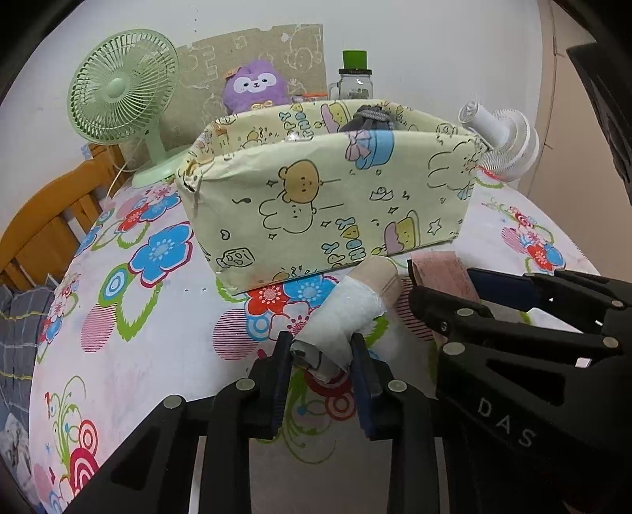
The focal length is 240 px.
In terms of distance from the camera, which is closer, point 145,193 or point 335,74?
point 145,193

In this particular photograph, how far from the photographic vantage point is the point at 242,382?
7.5 centimetres

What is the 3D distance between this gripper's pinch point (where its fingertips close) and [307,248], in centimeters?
5.5

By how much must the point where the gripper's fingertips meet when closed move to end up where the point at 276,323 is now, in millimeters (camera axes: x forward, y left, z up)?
(22, 27, 4)

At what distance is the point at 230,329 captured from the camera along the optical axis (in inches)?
5.96

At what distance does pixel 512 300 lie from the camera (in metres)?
0.104

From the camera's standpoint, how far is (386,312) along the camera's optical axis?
15.2 centimetres

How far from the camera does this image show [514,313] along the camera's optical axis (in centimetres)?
13.8

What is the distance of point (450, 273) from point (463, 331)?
0.224 ft

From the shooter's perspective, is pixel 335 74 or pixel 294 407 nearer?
pixel 294 407

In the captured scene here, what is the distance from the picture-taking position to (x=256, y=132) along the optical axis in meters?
0.210

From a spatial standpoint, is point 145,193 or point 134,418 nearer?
point 134,418

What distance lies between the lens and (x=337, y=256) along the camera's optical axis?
162 mm

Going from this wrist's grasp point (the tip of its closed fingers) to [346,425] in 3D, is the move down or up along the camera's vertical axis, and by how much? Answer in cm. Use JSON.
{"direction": "down", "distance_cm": 4.2}

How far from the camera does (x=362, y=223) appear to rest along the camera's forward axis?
146 mm

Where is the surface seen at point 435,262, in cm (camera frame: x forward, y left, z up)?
(13.6, -7.2, 0.8)

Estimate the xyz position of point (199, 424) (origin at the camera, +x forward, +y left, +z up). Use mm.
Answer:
(61, 38, -48)

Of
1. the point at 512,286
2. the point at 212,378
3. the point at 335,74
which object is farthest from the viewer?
the point at 335,74

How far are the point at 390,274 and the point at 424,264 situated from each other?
2.6cm

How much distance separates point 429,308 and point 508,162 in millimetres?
729

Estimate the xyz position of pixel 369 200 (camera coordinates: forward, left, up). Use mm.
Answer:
(134, -30, 44)

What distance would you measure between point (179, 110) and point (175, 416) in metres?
0.638

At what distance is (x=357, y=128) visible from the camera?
202mm

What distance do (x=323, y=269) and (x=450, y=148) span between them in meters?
0.119

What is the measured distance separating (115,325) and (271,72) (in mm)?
543

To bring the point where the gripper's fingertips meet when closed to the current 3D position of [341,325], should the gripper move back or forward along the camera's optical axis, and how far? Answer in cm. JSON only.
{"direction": "back", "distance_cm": 1.8}

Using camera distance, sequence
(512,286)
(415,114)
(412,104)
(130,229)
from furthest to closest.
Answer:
(412,104) > (130,229) > (415,114) > (512,286)
